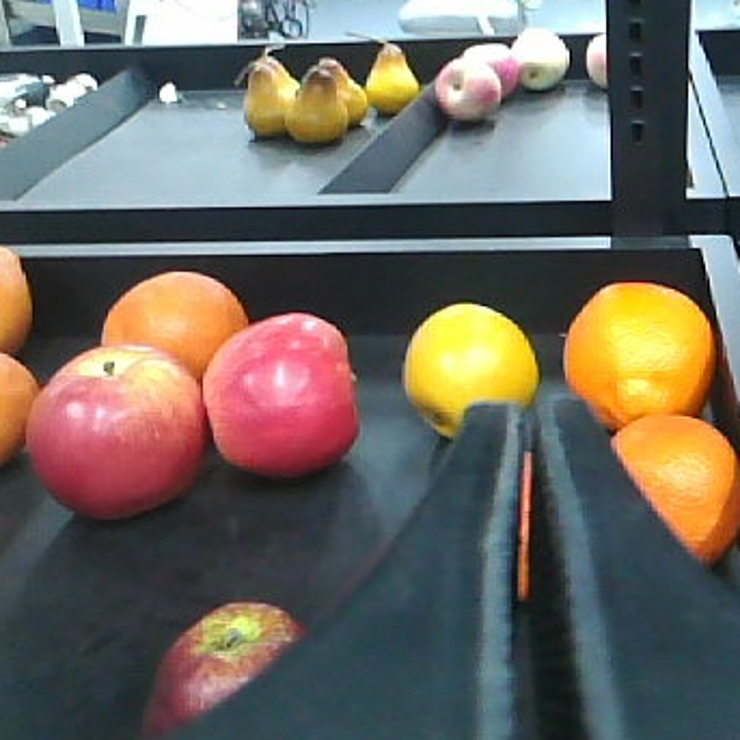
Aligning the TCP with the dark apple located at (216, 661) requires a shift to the left.
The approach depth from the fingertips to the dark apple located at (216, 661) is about 0.205 m.
